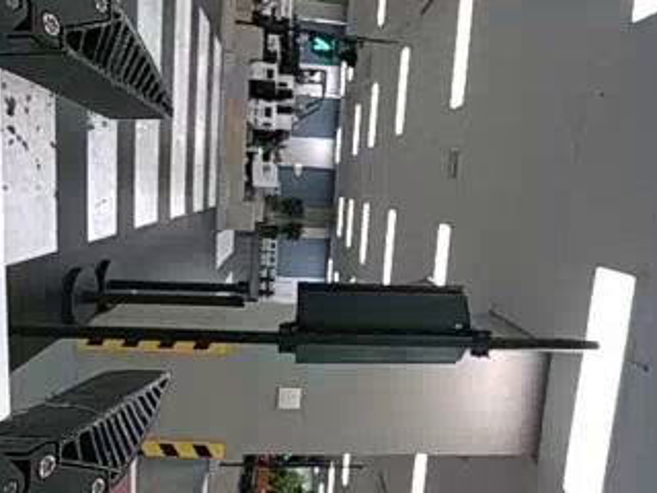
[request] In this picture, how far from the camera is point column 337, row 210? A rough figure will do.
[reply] I'd say 10.4 meters.
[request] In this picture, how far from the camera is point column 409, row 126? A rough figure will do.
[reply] I'd say 5.8 meters.
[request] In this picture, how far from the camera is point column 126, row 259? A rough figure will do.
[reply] I'd say 3.0 meters.
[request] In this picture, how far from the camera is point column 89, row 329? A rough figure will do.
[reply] I'd say 1.6 meters.
